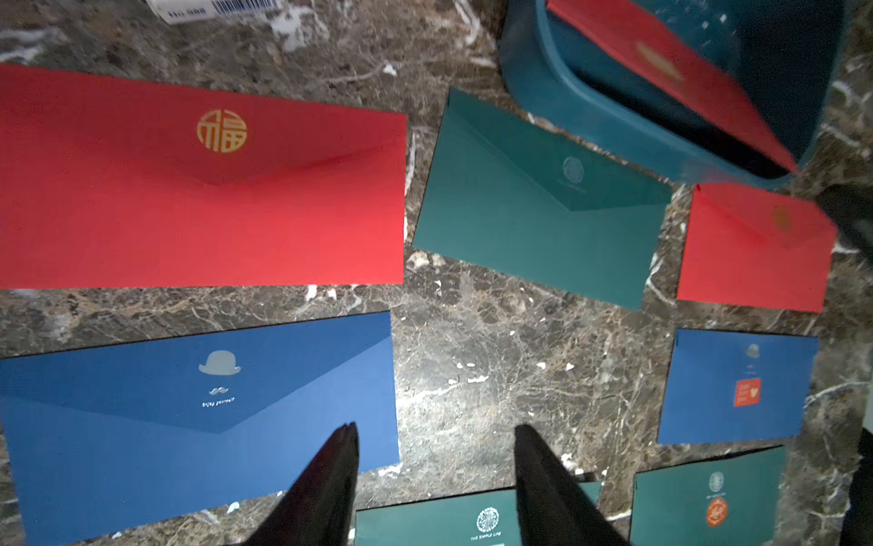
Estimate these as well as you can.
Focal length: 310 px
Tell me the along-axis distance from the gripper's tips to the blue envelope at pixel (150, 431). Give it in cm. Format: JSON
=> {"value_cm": 6.4}
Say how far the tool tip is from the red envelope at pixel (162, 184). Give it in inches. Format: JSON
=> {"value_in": 8.0}
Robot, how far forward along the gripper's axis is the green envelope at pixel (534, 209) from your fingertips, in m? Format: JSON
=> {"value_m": 0.175}
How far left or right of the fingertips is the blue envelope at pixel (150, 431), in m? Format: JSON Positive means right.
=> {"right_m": -0.173}
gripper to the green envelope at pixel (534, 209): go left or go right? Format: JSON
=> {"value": "right"}
